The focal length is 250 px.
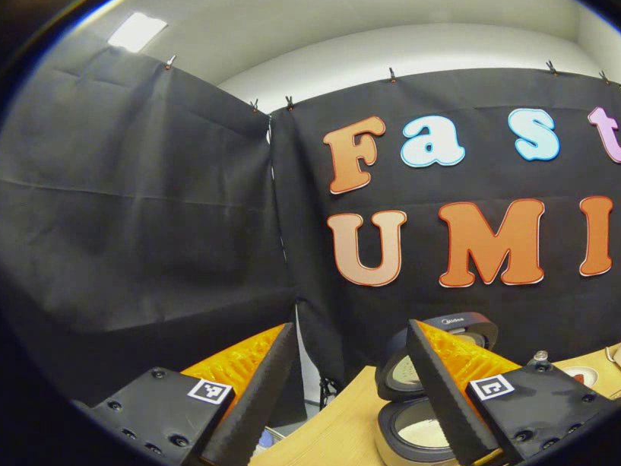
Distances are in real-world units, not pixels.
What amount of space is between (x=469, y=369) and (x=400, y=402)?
17.48 inches

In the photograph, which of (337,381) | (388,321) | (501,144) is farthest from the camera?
(337,381)

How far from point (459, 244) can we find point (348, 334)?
0.65 metres

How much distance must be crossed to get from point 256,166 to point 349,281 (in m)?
0.70

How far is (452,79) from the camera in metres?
0.65

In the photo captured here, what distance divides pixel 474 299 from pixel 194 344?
2.953 feet

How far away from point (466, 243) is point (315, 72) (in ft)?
4.07

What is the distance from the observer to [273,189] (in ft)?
3.71

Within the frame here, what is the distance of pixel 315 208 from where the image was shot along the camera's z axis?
1.05 meters

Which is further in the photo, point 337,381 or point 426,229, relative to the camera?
point 337,381

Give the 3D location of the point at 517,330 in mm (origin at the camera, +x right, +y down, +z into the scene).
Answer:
(651, 380, 516)

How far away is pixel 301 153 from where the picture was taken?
3.550ft

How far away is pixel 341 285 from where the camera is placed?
0.97 m

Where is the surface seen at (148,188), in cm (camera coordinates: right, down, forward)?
(-49.8, -14.1, 61.2)

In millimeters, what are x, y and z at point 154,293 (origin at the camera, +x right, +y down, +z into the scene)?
(-453, 197, 578)

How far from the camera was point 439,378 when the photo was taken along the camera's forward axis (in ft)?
0.25

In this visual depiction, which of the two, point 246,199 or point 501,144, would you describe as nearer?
point 501,144

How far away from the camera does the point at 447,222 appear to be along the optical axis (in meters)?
0.68

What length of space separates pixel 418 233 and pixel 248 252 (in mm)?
634

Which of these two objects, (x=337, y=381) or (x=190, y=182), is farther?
(x=337, y=381)

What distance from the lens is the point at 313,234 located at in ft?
3.45

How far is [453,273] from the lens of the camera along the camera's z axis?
0.66 m

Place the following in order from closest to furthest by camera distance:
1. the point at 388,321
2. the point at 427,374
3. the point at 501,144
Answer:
the point at 427,374 → the point at 501,144 → the point at 388,321
